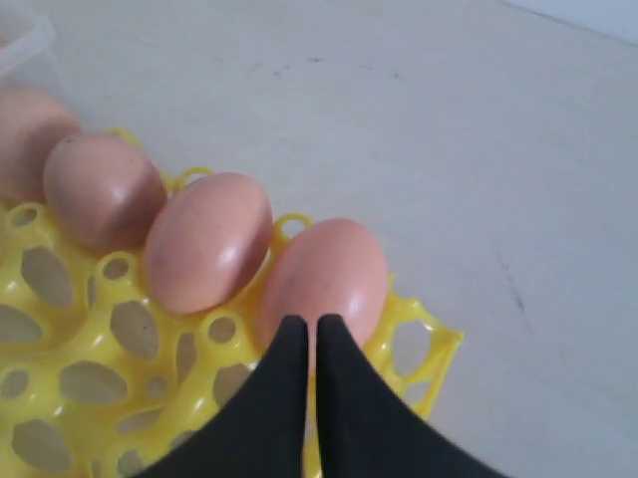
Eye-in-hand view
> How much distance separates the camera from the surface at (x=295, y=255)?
about 0.170m
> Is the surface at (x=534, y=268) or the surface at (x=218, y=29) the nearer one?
the surface at (x=534, y=268)
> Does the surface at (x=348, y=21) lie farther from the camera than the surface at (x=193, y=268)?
yes
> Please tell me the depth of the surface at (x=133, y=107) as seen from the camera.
about 0.298m
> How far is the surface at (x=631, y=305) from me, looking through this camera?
about 0.235m
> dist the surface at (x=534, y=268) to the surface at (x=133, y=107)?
about 0.243m
